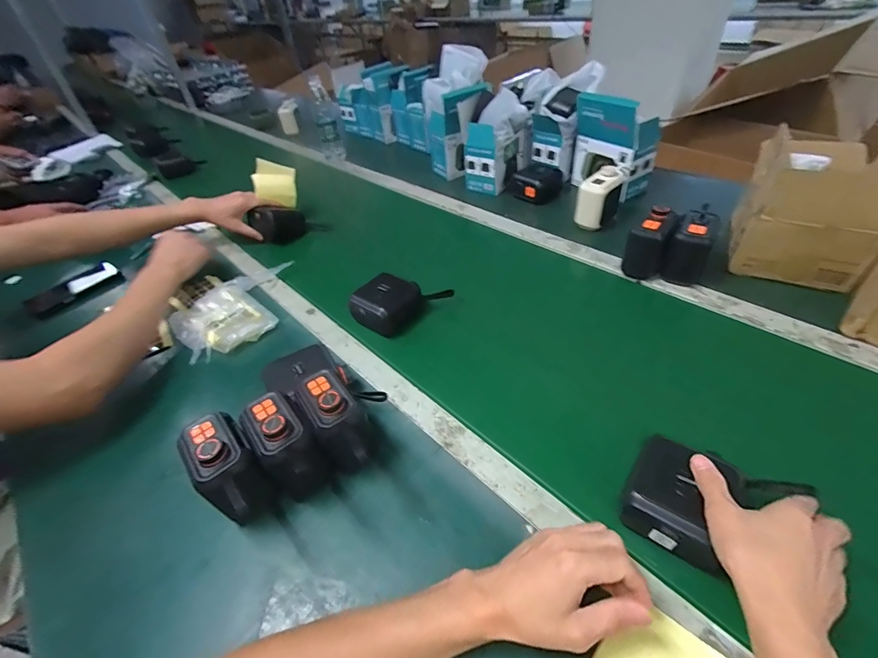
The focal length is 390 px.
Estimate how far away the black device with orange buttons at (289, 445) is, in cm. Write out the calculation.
Opposite edges: (256, 399), (312, 491)
True span ≈ 11.8 cm
Apparent span = sqrt((312 - 256)^2 + (491 - 399)^2) = 108 px
Depth = focal length * true span / apparent span = 390 * 11.8 / 108 = 42.6 cm
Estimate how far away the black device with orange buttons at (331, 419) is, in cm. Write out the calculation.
Opposite edges: (314, 373), (362, 466)
True span ≈ 11.8 cm
Apparent span = sqrt((362 - 314)^2 + (466 - 373)^2) = 105 px
Depth = focal length * true span / apparent span = 390 * 11.8 / 105 = 43.8 cm
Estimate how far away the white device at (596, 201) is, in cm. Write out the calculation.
Opposite edges: (608, 165), (589, 230)
True span ≈ 13.3 cm
Apparent span = sqrt((608 - 589)^2 + (230 - 165)^2) = 68 px
Depth = focal length * true span / apparent span = 390 * 13.3 / 68 = 76.3 cm
